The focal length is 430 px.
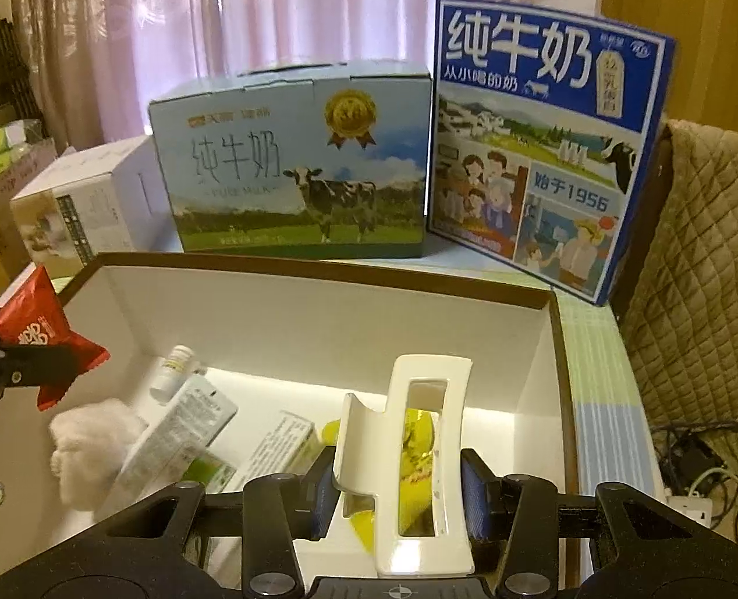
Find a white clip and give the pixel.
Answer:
(418, 464)

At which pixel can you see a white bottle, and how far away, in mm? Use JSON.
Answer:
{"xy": [171, 370], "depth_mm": 327}

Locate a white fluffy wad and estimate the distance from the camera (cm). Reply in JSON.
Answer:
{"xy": [89, 445], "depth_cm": 24.2}

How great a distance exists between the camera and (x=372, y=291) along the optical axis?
0.269 metres

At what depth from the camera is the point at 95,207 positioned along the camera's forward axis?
43.8 cm

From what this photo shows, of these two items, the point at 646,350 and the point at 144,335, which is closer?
the point at 144,335

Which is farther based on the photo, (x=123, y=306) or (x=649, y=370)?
(x=649, y=370)

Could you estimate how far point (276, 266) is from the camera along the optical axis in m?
0.278

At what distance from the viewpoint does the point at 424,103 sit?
1.203 ft

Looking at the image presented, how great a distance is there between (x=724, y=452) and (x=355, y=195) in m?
0.756

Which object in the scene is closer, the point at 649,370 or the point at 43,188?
the point at 43,188

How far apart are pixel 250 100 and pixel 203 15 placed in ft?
3.650

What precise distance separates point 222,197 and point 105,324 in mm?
180

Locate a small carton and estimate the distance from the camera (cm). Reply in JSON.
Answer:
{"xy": [180, 435], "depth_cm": 28.5}

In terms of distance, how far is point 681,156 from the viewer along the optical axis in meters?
0.371

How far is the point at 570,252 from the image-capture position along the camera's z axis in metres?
0.401

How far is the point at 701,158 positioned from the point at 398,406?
0.471 metres

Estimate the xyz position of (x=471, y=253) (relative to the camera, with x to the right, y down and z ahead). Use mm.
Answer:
(115, -53, 483)

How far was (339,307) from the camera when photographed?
0.283 meters

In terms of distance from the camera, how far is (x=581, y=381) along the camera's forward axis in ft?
1.095

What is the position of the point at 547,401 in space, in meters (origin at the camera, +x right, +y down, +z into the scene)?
(0.096, 0.054, 0.217)
